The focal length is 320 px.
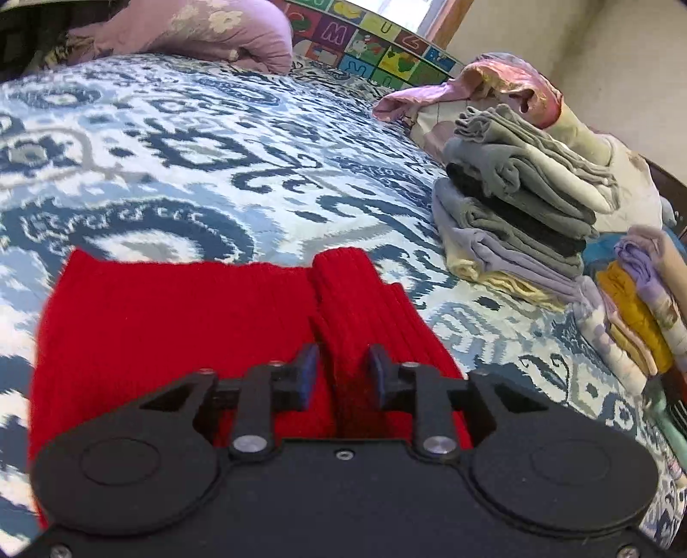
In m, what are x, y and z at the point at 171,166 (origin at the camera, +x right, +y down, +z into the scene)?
(-0.173, -0.109, 0.271)

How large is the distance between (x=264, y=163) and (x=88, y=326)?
0.279 meters

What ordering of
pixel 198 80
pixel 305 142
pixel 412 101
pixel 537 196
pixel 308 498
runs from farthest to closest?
pixel 412 101
pixel 198 80
pixel 305 142
pixel 537 196
pixel 308 498

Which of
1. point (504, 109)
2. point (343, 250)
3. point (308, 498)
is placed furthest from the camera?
point (504, 109)

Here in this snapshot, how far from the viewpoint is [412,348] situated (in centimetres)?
16.5

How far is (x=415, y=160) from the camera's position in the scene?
0.698m

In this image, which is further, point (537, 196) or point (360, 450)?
point (537, 196)

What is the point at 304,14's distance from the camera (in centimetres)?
105.8

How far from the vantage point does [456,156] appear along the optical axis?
384 millimetres

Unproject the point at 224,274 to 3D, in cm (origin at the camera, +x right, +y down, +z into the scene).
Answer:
(-7.6, -0.1, 19.1)

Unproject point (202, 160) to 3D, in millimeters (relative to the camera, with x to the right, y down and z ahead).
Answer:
(-153, -123, 302)

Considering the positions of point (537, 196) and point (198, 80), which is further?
point (198, 80)

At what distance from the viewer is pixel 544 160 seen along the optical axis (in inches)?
11.71

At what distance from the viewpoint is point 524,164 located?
292 millimetres

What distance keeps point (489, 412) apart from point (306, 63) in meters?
1.511

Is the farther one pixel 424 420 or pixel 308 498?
pixel 424 420

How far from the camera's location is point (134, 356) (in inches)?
4.65

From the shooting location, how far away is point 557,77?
1.313 meters

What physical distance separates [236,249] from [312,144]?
1.045 feet

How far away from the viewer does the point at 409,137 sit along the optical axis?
90.1 centimetres

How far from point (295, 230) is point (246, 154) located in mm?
150

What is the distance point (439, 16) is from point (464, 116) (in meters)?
1.394

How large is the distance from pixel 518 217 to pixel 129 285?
1.309ft
